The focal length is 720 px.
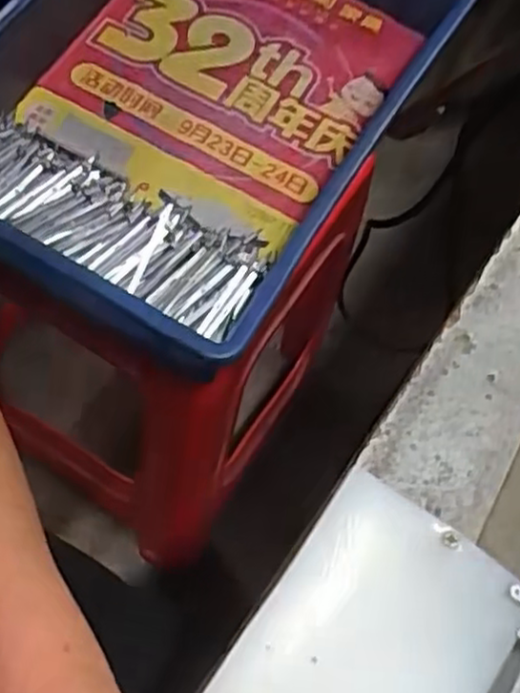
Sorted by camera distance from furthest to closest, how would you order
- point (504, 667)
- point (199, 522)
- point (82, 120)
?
point (199, 522) → point (82, 120) → point (504, 667)

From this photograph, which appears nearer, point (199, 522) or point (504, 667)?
point (504, 667)

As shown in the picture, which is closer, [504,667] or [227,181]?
[504,667]

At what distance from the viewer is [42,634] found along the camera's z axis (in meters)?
0.219

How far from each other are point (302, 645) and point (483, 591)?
0.265 feet

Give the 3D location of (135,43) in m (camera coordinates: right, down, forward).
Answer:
(-0.109, -0.246, 0.640)

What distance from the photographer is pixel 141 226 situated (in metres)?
0.527

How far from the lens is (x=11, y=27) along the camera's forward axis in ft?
1.769

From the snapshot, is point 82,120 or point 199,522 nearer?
point 82,120

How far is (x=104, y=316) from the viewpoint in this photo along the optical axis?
0.494m

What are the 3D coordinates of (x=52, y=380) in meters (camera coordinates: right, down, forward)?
(-0.279, 0.047, 0.935)

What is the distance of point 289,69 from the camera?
647mm

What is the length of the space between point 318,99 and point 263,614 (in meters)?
0.476

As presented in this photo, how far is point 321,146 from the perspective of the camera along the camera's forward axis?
0.624 meters

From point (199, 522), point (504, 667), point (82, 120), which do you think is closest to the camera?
point (504, 667)

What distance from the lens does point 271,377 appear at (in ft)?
3.345

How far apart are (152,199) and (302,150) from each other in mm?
131

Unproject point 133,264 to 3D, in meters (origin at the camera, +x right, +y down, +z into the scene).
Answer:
(-0.093, -0.055, 0.524)

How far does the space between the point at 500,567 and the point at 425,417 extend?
0.074 meters

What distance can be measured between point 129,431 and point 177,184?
41.9cm

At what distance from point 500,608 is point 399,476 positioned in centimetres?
6.9

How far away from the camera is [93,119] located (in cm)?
59.1

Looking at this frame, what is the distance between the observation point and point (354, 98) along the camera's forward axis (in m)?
0.652
